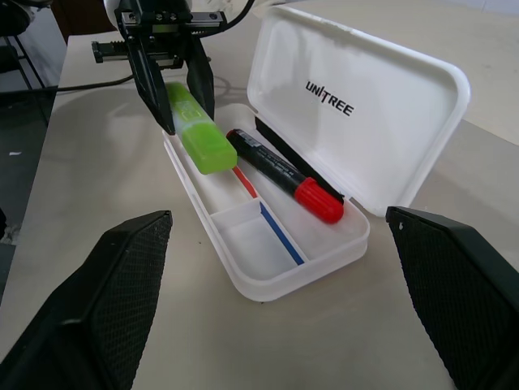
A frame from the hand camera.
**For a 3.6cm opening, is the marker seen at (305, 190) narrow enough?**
yes

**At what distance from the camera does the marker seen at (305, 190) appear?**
approx. 20.8cm

